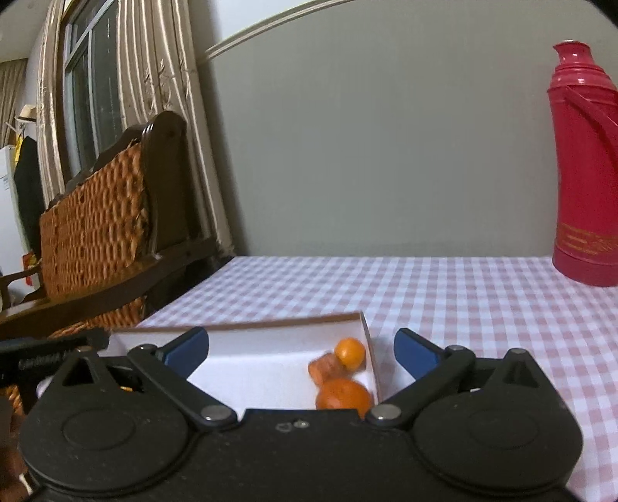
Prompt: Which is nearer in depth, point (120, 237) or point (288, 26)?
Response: point (288, 26)

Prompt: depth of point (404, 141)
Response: 46.8 cm

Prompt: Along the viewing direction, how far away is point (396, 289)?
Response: 40.3 cm

